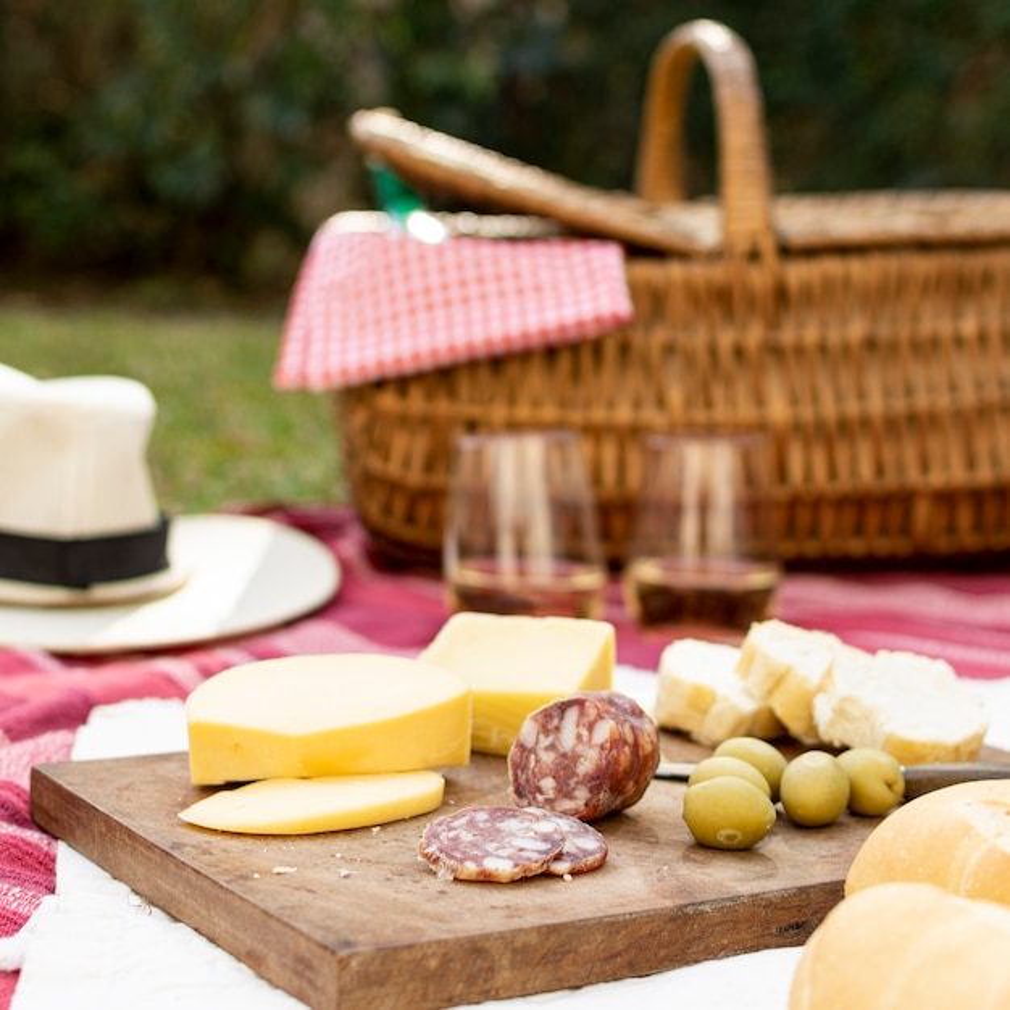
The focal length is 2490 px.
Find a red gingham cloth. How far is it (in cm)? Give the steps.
Location: (439, 302)
Opposite edges: (284, 325), (626, 283)
Span in pixels = √((626 − 284)² + (325 − 283)²) = 345 px
True span ≈ 21.0 cm
Depth = focal length × true span / span in pixels = 2490 × 21.0 / 345 = 151.6 cm
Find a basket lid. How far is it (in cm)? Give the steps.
Location: (530, 186)
Opposite edges: (349, 128), (717, 244)
Span in pixels = √((717 − 349)² + (244 − 128)²) = 386 px
True span ≈ 23.1 cm
Depth = focal length × true span / span in pixels = 2490 × 23.1 / 386 = 149.0 cm
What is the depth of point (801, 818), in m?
0.974
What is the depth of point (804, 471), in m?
1.500
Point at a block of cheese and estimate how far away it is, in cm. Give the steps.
Location: (325, 718)
Opposite edges: (189, 728), (467, 709)
Span in pixels = √((467 − 189)² + (728 − 709)²) = 279 px
True span ≈ 11.1 cm
Depth = focal length × true span / span in pixels = 2490 × 11.1 / 279 = 99.1 cm
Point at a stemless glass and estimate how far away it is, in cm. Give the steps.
Location: (704, 533)
Opposite edges: (691, 626), (717, 433)
Span in pixels = √((717 − 691)² + (626 − 433)²) = 195 px
True span ≈ 10.4 cm
Depth = focal length × true span / span in pixels = 2490 × 10.4 / 195 = 132.8 cm
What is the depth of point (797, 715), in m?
1.085
